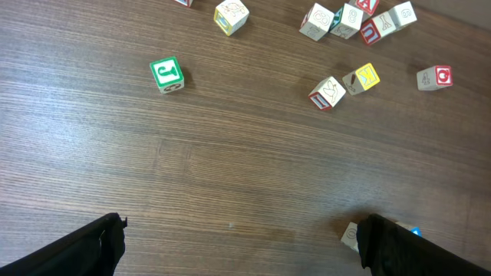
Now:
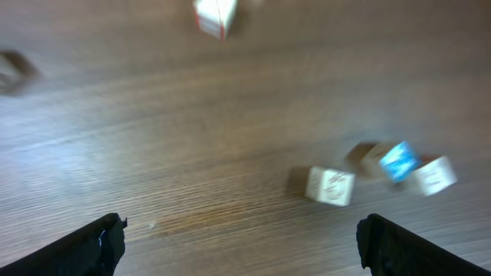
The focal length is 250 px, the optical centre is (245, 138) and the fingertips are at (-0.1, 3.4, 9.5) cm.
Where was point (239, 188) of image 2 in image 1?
[298, 219]
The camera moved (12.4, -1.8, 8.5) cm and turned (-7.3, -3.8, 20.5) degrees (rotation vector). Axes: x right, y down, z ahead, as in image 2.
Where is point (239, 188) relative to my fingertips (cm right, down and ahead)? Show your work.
In image 1: (298, 219)
Lens distortion: small
Corrected for the turn = (298, 219) rotated by (7.3, 3.8, -20.5) degrees = (333, 161)
Parallax in x = 333 - 239 = 94 px
Pixels from centre = 333 - 245 = 88 px
Depth = (focal length * move right - pixels from centre * move ahead) / parallax = (250 * 12.4 - 88 * 8.5) / 94 = (3100 - 748) / 94 = 2352 / 94 = 25.0 cm
Right of the camera = (x - centre x) * depth / focal length = (239 - 245) * 25.0 / 250 = -0.6 cm
Down from the camera = (y - centre y) * depth / focal length = (188 - 138) * 25.0 / 250 = 5.0 cm
From the fingertips = (right, down, depth) - fingertips = (-0.6, 5.0, 25.0) - (-0.1, 3.4, 9.5) = (-0.5, 1.6, 15.5) cm
Between the fingers? no
